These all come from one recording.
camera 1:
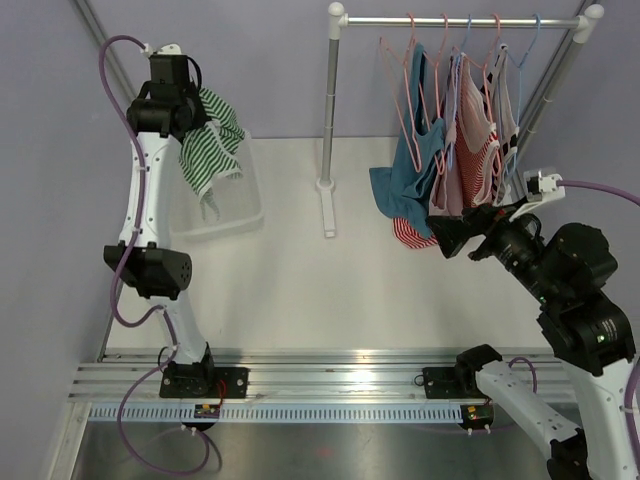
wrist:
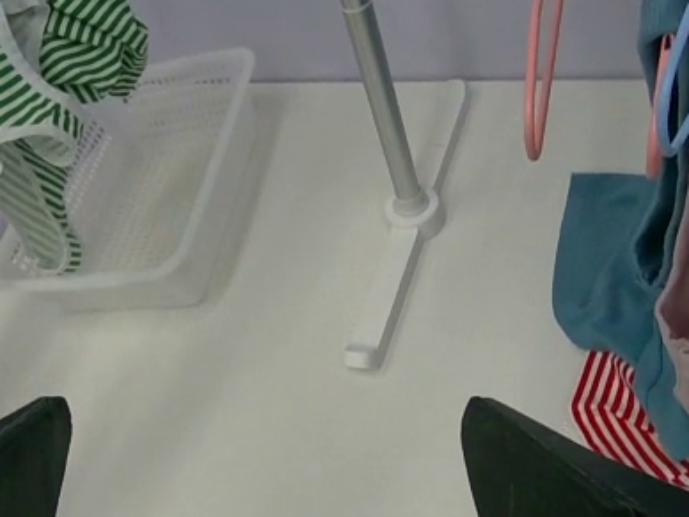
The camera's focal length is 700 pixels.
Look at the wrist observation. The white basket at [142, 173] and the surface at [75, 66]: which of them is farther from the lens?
The white basket at [142, 173]

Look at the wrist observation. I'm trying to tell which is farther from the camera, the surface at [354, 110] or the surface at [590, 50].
The surface at [354, 110]

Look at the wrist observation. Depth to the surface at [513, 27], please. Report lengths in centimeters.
76.9 cm

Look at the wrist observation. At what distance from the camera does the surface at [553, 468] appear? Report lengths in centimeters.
10.5 cm

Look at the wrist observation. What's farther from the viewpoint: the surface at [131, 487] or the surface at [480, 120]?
The surface at [480, 120]

